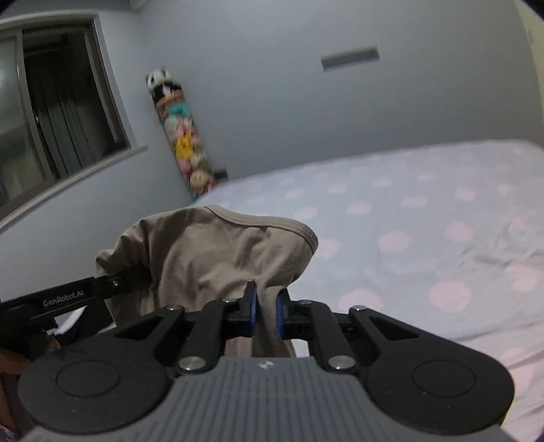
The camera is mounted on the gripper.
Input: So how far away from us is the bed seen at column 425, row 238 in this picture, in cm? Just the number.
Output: 46
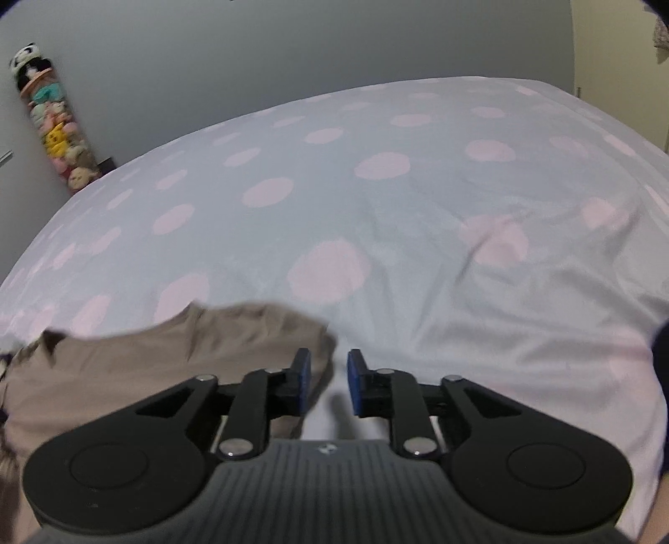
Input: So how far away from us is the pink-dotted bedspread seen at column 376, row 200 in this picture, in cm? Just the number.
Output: 33
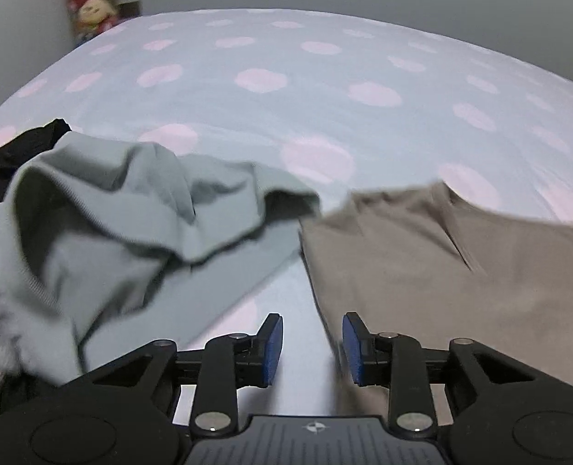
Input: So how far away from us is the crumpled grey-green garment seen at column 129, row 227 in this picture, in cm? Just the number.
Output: 19
